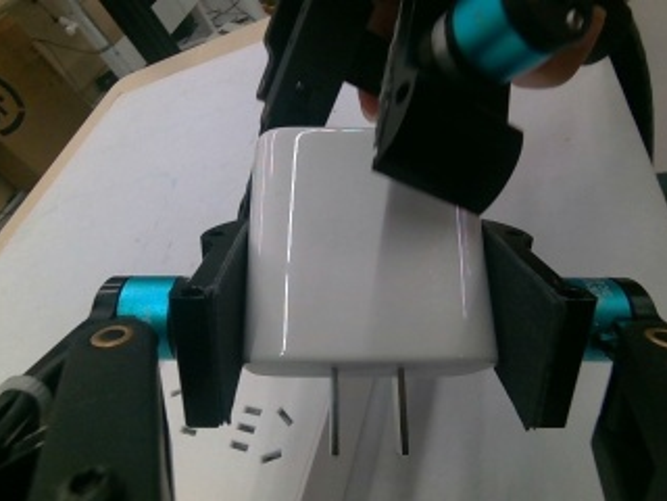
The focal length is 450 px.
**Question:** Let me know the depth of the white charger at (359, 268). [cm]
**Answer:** About 8.9 cm

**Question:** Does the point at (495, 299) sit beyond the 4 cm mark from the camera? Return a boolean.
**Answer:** True

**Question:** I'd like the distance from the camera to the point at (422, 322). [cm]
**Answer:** About 8.6 cm

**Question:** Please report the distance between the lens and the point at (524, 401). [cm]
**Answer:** About 8.3 cm

